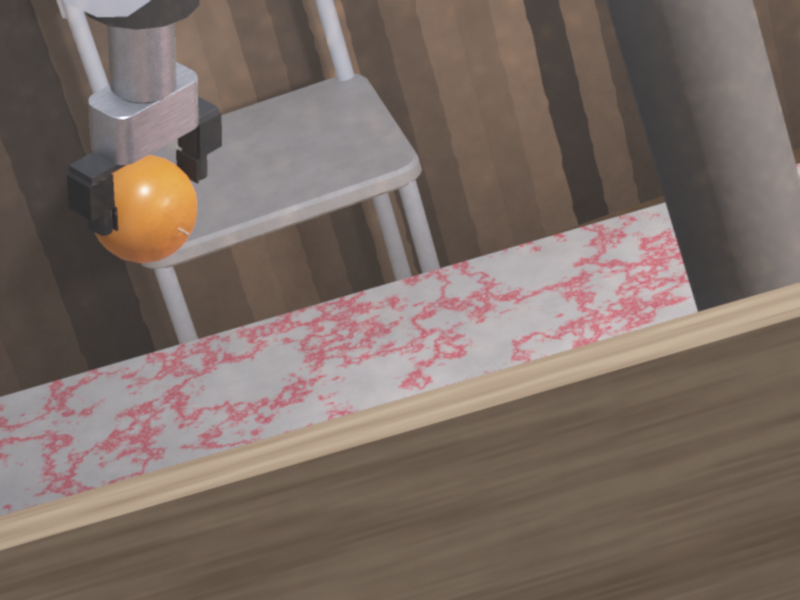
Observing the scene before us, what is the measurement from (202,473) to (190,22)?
303.3cm

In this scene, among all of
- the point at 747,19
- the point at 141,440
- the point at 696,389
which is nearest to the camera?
the point at 696,389

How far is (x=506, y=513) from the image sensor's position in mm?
730

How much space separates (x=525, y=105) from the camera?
153.74 inches

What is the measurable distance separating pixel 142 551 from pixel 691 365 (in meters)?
0.183

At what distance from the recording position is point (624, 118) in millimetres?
3961

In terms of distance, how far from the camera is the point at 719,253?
1382 mm

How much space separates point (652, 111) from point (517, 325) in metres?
0.566

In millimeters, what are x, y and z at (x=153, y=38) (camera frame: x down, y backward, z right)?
(-176, -1527, -166)

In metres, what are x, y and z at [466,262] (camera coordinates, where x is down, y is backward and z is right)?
(-0.033, -2.017, 0.059)

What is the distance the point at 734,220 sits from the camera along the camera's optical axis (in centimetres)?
136.7

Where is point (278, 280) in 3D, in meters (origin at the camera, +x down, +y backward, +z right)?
(-0.034, -3.936, -0.211)

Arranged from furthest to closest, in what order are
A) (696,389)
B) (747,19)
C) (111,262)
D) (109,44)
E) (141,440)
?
(111,262)
(141,440)
(109,44)
(747,19)
(696,389)

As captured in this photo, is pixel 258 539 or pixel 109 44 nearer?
pixel 258 539

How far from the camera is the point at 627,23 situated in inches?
52.22

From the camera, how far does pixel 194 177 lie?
1.652 m

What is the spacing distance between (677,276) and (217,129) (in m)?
0.461

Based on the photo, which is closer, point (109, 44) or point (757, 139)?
point (757, 139)

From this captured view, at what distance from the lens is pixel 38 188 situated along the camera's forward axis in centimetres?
375.8

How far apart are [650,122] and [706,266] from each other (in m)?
0.099

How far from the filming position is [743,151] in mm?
1348

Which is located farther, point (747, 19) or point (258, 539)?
point (747, 19)

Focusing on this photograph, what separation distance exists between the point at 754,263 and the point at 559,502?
2.215 feet
